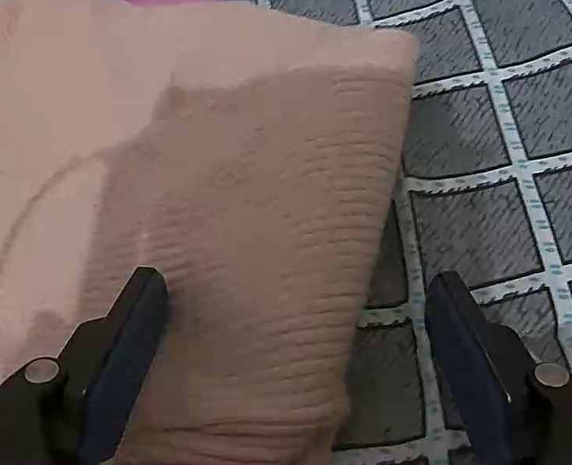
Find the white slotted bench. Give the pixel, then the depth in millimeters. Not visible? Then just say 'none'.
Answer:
none
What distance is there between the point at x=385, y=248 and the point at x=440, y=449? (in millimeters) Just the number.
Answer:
58
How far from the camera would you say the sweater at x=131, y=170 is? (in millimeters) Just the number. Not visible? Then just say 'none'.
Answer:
147
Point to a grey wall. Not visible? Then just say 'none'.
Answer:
none
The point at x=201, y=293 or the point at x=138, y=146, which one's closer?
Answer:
point at x=201, y=293
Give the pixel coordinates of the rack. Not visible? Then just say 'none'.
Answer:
none
